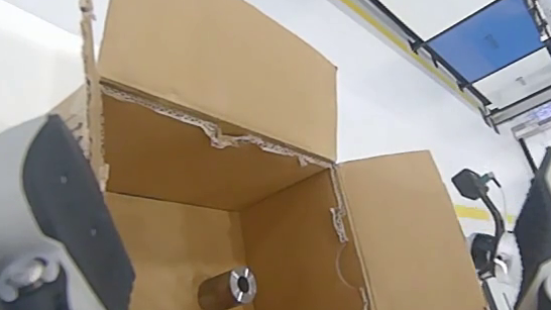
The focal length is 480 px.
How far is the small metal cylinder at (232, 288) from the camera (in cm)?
51.1
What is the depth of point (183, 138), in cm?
41.4
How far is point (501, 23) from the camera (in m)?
3.958
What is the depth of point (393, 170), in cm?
55.5
